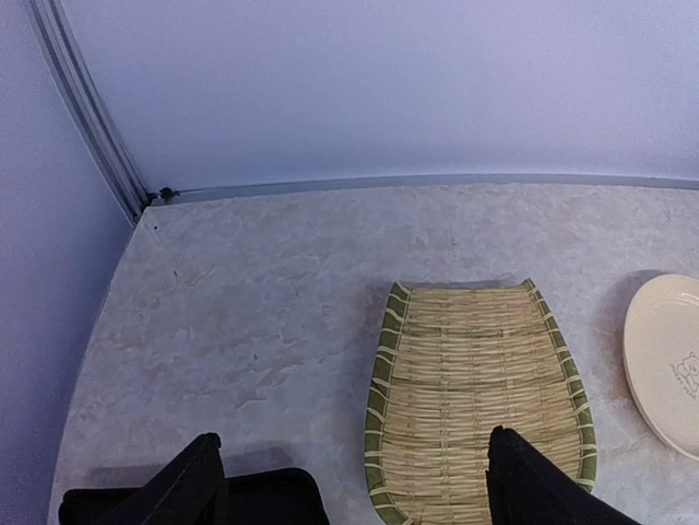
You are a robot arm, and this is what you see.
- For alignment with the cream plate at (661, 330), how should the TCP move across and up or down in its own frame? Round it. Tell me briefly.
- Shift 31 cm right and 10 cm down.
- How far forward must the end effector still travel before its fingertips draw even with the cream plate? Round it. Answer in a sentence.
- The remaining forward travel before the fingers are even with the cream plate is 17 cm.
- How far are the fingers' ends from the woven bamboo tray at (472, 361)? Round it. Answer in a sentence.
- The woven bamboo tray lies roughly 22 cm from the fingertips.
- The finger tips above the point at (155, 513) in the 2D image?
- Yes.
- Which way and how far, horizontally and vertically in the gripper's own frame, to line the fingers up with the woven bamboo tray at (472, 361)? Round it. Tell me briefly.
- Shift 10 cm right and 11 cm down.
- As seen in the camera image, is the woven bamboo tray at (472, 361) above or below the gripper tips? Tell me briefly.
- In the camera image, the woven bamboo tray at (472, 361) is above the gripper tips.
